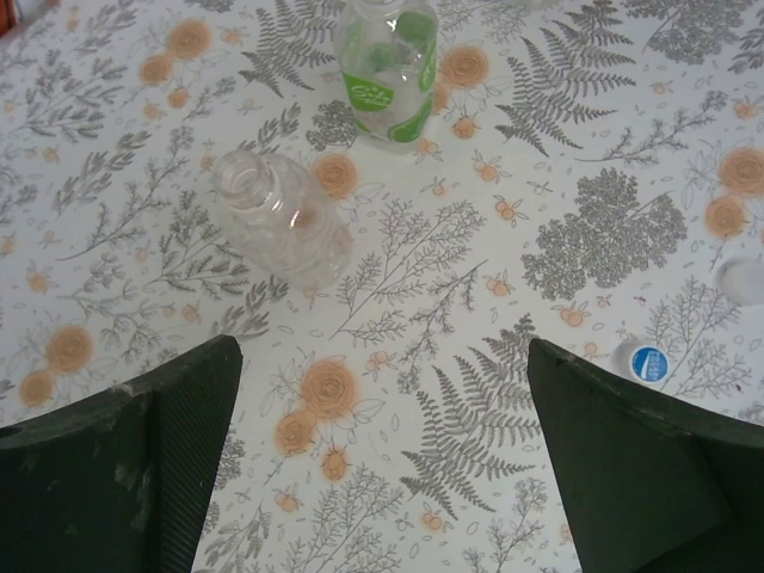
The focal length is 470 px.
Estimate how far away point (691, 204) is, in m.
0.36
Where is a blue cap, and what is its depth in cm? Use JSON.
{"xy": [645, 363], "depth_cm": 33.0}
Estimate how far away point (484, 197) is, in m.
0.38
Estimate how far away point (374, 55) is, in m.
0.28
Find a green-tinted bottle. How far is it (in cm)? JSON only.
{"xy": [389, 66], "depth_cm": 28.4}
